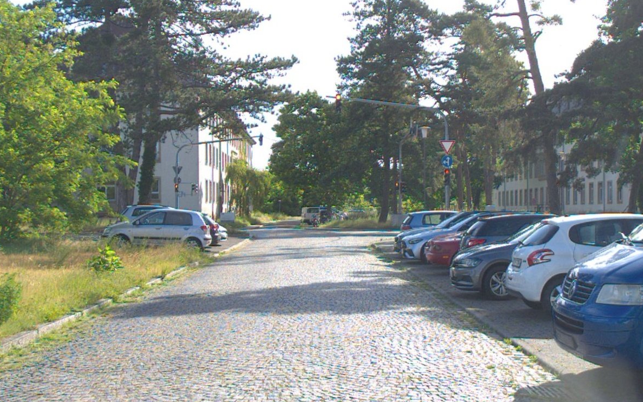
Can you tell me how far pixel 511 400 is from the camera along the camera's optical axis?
296 inches

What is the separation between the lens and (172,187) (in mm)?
79411

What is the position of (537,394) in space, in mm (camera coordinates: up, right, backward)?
(-1648, 1931, -7815)

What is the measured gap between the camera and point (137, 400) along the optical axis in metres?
7.18

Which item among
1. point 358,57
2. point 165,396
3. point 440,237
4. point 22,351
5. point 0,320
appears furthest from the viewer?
point 358,57

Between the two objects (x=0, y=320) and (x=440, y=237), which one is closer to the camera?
(x=0, y=320)

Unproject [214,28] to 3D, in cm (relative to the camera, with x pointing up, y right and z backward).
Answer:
(1043, -679, -5578)

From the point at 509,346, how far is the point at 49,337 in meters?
5.80

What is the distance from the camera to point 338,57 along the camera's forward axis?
75.2 m

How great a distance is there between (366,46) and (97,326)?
6183cm

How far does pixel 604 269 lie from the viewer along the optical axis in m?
7.94

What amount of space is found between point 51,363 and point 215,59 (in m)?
44.0

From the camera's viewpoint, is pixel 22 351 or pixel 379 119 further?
pixel 379 119

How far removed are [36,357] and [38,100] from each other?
2078 cm

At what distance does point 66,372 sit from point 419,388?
3522 millimetres

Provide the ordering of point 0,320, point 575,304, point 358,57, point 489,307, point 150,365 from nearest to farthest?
1. point 575,304
2. point 150,365
3. point 0,320
4. point 489,307
5. point 358,57

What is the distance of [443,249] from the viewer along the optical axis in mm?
21471

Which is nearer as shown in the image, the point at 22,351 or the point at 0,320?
the point at 22,351

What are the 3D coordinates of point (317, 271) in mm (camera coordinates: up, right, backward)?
(-1672, -83, -21931)

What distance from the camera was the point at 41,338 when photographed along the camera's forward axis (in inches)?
443

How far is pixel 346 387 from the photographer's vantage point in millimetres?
7728

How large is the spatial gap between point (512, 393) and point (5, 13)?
23.9 m

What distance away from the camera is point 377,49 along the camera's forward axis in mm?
73921
